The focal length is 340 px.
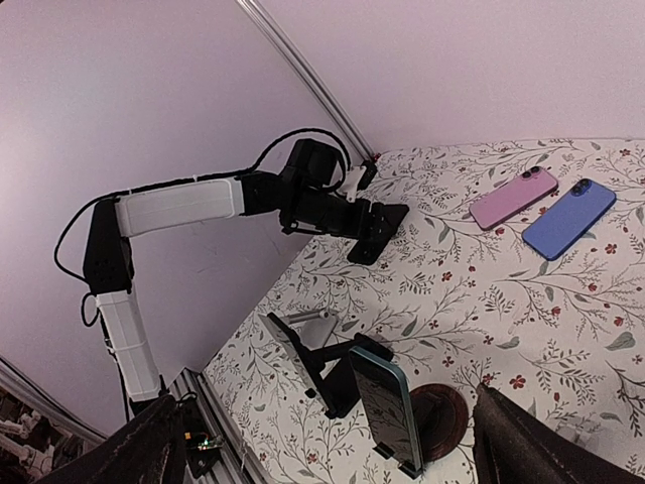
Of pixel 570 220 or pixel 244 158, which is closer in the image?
pixel 570 220

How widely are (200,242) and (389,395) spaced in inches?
23.11

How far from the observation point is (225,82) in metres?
0.714

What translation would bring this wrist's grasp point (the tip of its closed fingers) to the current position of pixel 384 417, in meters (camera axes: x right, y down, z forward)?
(0.057, 0.119, 0.204)

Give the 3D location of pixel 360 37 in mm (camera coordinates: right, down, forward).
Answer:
(75, -419, 625)

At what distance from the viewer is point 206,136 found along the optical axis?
0.712 metres

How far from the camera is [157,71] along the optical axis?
2.056 feet

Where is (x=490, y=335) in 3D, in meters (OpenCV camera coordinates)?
(0.197, 0.112, 0.363)

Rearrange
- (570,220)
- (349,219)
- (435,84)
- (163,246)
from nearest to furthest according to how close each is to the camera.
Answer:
1. (570,220)
2. (349,219)
3. (435,84)
4. (163,246)

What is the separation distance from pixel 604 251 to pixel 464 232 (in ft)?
0.736

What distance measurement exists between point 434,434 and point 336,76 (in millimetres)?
765

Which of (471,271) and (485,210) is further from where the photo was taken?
(485,210)

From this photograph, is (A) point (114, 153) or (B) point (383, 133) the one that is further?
(B) point (383, 133)

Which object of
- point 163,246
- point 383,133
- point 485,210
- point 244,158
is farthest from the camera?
point 383,133

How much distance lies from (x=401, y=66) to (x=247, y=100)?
1.183ft

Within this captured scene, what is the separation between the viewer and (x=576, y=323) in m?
0.296

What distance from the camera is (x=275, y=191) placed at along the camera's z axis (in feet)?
1.574

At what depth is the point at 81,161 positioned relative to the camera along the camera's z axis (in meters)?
0.571

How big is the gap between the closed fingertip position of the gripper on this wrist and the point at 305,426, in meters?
0.398

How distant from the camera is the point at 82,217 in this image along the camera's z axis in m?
0.587

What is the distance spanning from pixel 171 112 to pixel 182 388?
2.022 ft

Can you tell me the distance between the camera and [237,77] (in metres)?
0.726

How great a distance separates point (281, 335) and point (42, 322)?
589 mm

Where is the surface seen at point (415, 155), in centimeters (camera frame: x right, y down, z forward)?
(21.6, -19.8, 77.2)

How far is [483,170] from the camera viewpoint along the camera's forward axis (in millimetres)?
575

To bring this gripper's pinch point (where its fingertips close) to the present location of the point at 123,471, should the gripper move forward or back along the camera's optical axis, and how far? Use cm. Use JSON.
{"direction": "back", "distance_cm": 3.5}

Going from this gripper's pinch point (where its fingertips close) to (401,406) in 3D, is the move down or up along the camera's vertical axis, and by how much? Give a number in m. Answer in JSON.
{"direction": "down", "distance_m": 0.089}
